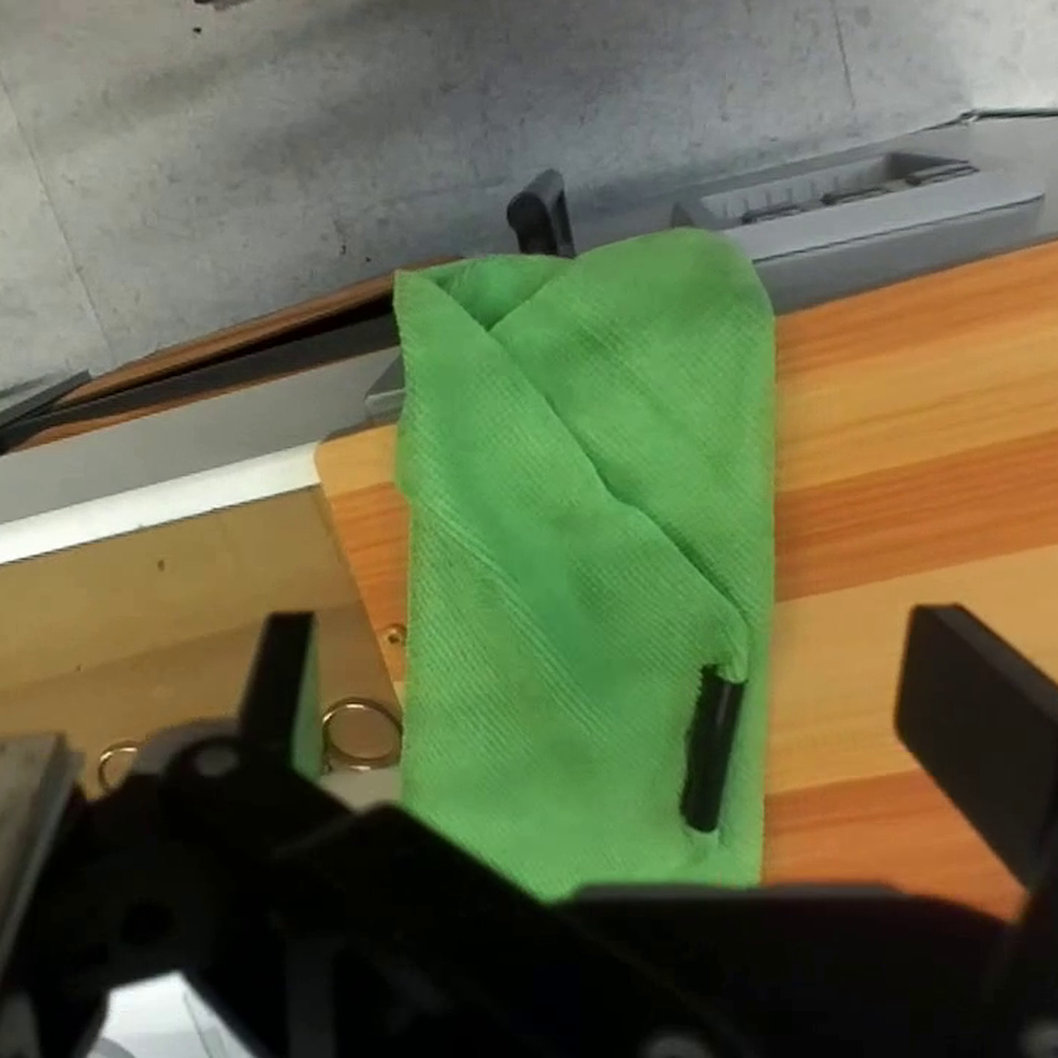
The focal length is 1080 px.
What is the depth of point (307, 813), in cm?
10.0
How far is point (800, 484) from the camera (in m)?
0.284
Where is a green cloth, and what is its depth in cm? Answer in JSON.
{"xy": [587, 420], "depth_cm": 27.4}
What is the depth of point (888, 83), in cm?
73.9
